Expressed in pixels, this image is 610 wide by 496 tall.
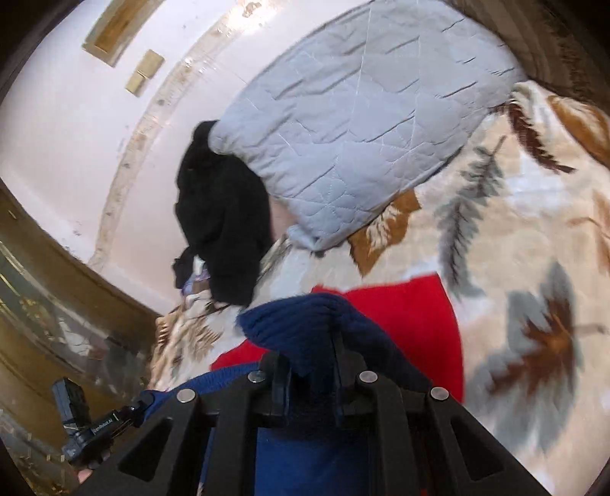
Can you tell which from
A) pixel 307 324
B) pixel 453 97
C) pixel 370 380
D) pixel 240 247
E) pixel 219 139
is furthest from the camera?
pixel 240 247

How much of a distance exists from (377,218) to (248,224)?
280mm

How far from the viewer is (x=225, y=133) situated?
365mm

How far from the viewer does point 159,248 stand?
911 mm

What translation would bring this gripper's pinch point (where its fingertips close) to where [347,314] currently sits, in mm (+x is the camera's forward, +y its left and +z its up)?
(-18, -18, 14)

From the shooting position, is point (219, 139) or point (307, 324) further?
point (219, 139)

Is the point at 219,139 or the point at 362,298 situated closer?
the point at 362,298

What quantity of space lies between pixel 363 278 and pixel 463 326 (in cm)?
13.9

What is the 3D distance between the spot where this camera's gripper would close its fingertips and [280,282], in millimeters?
293

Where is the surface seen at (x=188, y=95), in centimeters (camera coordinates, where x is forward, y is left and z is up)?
(51.5, 38.0, 54.2)

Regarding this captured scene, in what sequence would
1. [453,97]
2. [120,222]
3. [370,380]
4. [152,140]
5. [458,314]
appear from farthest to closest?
1. [120,222]
2. [152,140]
3. [453,97]
4. [458,314]
5. [370,380]

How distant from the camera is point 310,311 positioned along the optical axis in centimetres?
10.3

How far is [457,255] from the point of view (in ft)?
0.681

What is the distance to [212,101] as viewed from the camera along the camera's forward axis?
0.545 metres

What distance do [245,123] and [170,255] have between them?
82.5 cm

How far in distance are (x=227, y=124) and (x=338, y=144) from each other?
22.6 centimetres

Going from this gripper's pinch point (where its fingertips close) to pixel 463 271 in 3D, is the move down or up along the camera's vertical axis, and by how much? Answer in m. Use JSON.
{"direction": "up", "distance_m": 0.034}

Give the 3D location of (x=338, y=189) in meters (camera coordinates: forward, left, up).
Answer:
(0.296, -0.039, 0.104)

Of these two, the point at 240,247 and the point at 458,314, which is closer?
the point at 458,314

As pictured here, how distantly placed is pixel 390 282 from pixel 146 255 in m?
1.105

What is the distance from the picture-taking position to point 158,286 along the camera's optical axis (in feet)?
3.527

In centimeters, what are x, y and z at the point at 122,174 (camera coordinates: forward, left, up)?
(65.3, 73.7, 37.1)

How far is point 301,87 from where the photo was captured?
0.292 metres

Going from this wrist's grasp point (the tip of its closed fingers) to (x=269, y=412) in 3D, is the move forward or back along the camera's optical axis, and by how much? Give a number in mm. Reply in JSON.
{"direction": "back", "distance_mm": 62}

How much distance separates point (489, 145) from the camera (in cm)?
19.9

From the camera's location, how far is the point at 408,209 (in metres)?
0.275

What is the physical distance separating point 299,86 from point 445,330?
1.271ft
